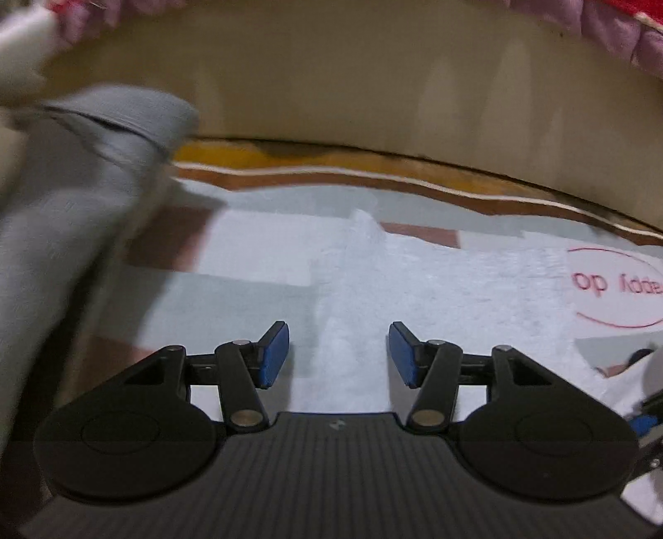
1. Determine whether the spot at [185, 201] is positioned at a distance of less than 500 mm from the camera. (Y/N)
Y
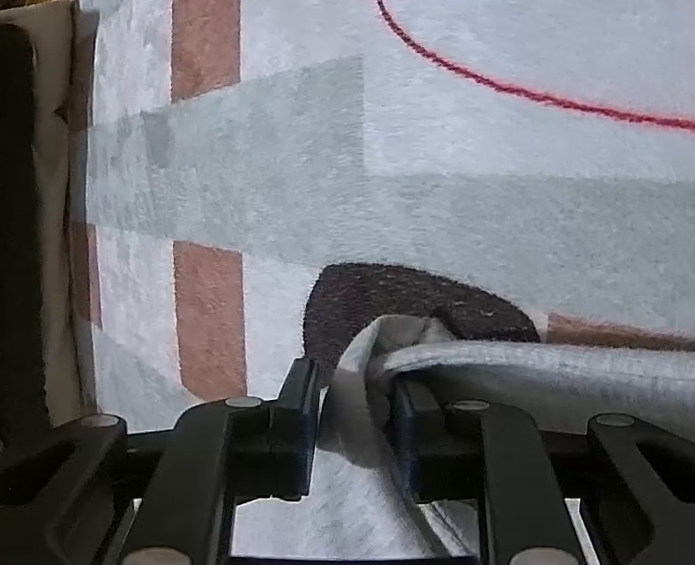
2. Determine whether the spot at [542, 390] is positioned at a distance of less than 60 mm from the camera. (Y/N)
N
